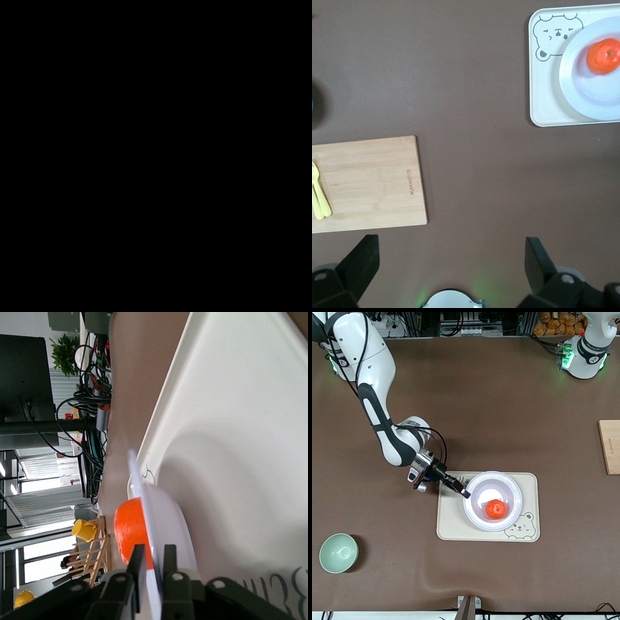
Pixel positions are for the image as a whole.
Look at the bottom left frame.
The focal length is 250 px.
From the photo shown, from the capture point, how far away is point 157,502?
19.8 centimetres

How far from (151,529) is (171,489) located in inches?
4.51

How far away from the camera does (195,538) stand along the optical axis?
236 mm

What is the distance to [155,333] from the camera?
283 mm

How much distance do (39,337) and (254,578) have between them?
73.1 cm

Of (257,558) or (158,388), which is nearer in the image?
(257,558)

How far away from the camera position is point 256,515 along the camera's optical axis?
0.498 feet

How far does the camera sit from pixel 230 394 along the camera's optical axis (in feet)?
0.536

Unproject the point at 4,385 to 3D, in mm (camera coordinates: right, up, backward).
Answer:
(-426, 230, -735)

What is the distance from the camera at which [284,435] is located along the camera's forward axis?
0.409 feet

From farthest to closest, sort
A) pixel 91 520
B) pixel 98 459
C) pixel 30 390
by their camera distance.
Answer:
pixel 91 520
pixel 98 459
pixel 30 390

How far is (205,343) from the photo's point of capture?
0.184 meters

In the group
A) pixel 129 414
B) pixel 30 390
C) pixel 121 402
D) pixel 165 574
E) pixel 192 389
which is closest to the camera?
pixel 165 574

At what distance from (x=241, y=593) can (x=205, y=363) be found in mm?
158

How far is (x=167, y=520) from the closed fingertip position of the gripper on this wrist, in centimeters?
3.3

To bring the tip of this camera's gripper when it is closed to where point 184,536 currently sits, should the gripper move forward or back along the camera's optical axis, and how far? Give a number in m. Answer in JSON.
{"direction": "forward", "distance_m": 0.028}

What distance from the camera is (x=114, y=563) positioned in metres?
0.887

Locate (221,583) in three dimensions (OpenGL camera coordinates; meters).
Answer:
(0.030, -0.052, -0.107)

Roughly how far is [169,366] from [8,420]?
0.760 m

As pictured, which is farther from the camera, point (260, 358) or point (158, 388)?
point (158, 388)

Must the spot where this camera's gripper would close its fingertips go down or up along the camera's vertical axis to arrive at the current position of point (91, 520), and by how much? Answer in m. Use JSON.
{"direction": "down", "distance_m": 0.159}

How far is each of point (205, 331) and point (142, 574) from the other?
6.77 inches

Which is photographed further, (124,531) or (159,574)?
(124,531)

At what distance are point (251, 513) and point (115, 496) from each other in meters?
0.543

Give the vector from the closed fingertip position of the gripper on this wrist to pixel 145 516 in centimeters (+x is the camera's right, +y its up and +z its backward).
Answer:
(-0.7, 2.4, -1.6)

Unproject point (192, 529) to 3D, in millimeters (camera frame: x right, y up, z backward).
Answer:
(38, -63, -241)

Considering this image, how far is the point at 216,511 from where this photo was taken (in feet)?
0.643
